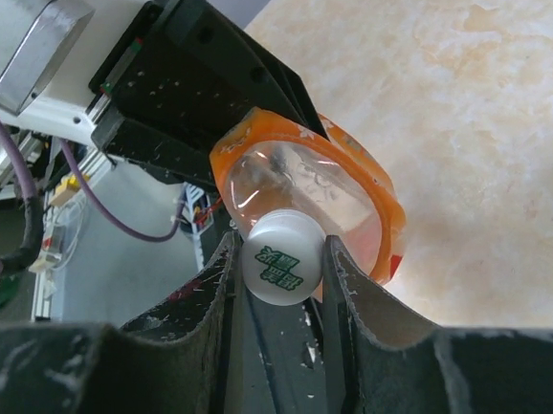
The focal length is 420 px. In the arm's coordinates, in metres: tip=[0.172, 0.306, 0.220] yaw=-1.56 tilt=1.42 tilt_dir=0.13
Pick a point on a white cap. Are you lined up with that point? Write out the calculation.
White cap: at (280, 251)
Where the gripper would land if lowered straight down: (288, 244)
Gap right in the picture ≈ 0.007 m
Gap up in the picture ≈ -0.008 m
Picture right, in the arm's axes = (cos(yaw), sin(yaw)) = (cos(-1.56), sin(-1.56)) = (0.011, -1.000)
Picture up, in the arm's axes = (-sin(yaw), cos(yaw)) = (1.000, 0.011)
Move = gap right × picture right + gap up × picture up = 0.007 × (0.011, -1.000) + (-0.008) × (1.000, 0.011) = (-0.008, -0.007) m
Goal = tip + move = (0.172, 0.306) + (-0.008, -0.007) = (0.164, 0.299) m
Length of the move = √((-0.008)² + (-0.007)²) = 0.011 m
Lined up (within 0.02 m)? 0.011 < 0.02, so yes
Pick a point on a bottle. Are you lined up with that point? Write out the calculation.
Bottle: at (303, 184)
Where the gripper would land if lowered straight down: (288, 244)
Gap right in the picture ≈ -0.005 m, ignoring height (the point only appears right of the landing spot because of the viewpoint)
Gap up in the picture ≈ 0.034 m
Picture right, in the arm's axes = (cos(yaw), sin(yaw)) = (cos(-1.56), sin(-1.56)) = (0.011, -1.000)
Picture up, in the arm's axes = (-sin(yaw), cos(yaw)) = (1.000, 0.011)
Move = gap right × picture right + gap up × picture up = -0.005 × (0.011, -1.000) + 0.034 × (1.000, 0.011) = (0.034, 0.005) m
Goal = tip + move = (0.172, 0.306) + (0.034, 0.005) = (0.206, 0.311) m
Length of the move = √(0.034² + 0.005²) = 0.034 m
Lined up (within 0.02 m)? 0.034 ≥ 0.02, so no
